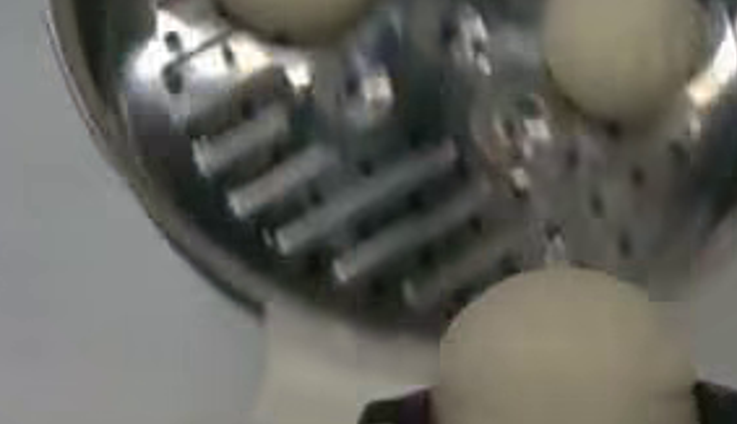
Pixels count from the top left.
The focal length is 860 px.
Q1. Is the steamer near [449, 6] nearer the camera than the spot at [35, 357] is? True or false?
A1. true

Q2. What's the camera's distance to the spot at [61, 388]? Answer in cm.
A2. 49.4 cm

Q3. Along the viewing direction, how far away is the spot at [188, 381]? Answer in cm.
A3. 49.5 cm

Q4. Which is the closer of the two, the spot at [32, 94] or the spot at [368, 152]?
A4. the spot at [368, 152]

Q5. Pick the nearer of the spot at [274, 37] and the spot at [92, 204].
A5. the spot at [274, 37]

